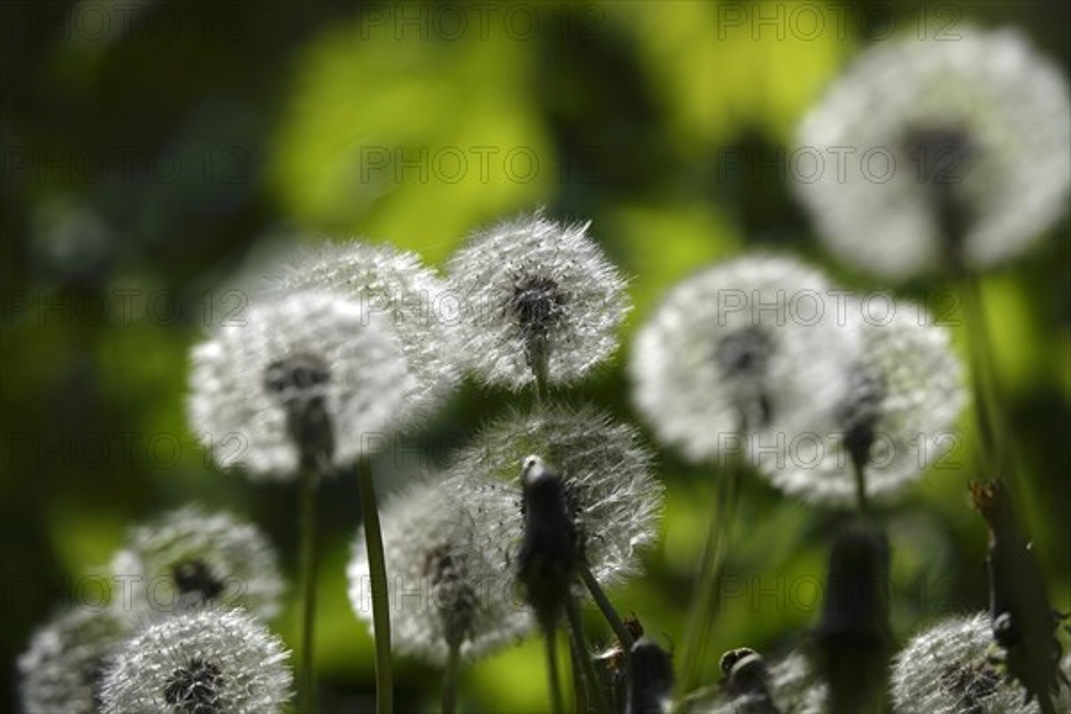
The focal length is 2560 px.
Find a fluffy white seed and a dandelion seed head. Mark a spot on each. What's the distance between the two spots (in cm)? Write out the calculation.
Fluffy white seed: at (282, 341), depth ≈ 50.7 cm
Dandelion seed head: at (739, 356), depth ≈ 55.1 cm
Gap in the image plane ≈ 9.4 cm
Depth gap = 55.1 - 50.7 = 4.4 cm
Total distance = √(gap in the image plane² + depth gap²) = √(9.4² + 4.4²) = 10.4 cm
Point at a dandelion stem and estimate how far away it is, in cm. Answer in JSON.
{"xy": [709, 579], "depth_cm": 46.3}
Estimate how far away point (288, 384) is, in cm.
50.3
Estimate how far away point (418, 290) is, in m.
0.521
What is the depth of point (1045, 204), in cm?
62.2
